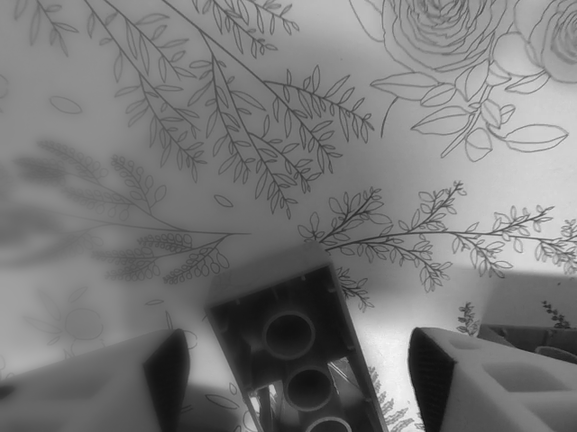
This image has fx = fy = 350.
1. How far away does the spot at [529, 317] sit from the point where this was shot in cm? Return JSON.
{"answer_cm": 11.8}
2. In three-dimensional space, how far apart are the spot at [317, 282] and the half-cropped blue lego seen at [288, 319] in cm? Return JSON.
{"answer_cm": 1.2}
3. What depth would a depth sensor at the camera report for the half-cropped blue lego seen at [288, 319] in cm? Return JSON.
{"answer_cm": 9.2}
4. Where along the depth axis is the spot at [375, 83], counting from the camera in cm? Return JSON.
{"answer_cm": 9.8}
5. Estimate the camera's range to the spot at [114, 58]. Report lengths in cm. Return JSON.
{"answer_cm": 9.0}
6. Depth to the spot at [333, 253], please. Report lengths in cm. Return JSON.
{"answer_cm": 10.6}
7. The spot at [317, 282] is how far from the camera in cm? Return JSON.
{"answer_cm": 9.1}
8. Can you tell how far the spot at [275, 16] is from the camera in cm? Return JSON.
{"answer_cm": 9.2}
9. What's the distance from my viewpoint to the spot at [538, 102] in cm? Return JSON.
{"answer_cm": 10.5}
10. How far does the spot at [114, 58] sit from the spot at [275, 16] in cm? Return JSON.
{"answer_cm": 4.3}
